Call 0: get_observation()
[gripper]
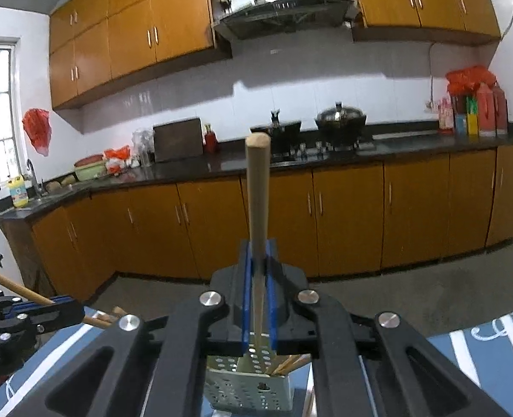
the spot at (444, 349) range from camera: 32 centimeters
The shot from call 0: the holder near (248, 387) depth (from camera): 26 centimeters
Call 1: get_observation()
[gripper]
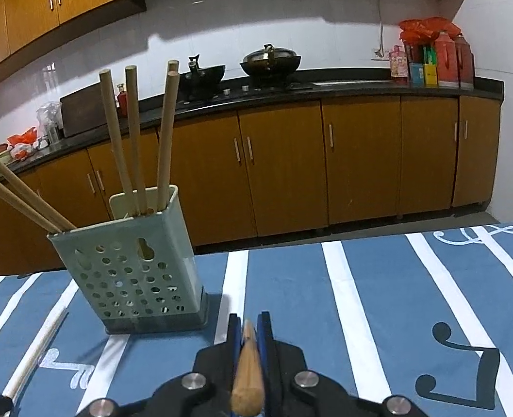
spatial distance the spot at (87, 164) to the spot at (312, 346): 143 centimeters
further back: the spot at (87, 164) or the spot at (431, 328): the spot at (87, 164)
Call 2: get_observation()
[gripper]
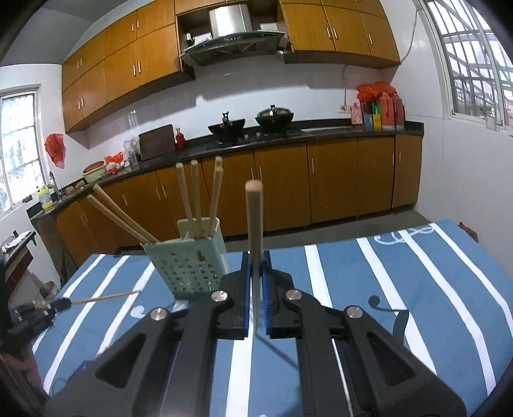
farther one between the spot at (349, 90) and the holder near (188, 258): the spot at (349, 90)
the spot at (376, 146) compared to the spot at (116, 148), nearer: the spot at (376, 146)
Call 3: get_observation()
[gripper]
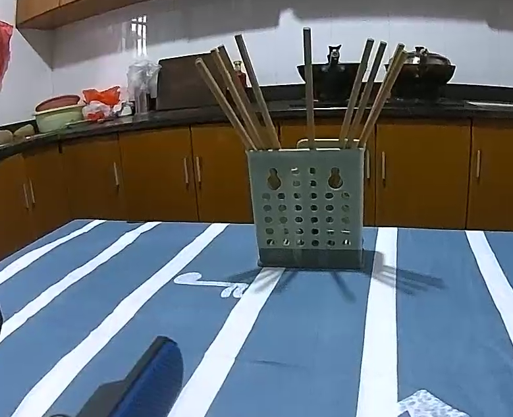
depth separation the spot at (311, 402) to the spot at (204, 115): 138 centimeters
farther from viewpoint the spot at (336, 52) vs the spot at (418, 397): the spot at (336, 52)
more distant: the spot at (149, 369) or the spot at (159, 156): the spot at (159, 156)
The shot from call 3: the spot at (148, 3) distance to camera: 215 centimeters
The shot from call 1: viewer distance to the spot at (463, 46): 130 centimeters
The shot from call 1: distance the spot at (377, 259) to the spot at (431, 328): 13 centimeters
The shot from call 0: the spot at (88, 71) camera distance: 149 centimeters
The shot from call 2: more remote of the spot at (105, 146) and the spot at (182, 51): the spot at (105, 146)
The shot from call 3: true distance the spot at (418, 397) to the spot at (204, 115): 152 centimeters
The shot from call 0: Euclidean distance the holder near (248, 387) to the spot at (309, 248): 123 centimeters
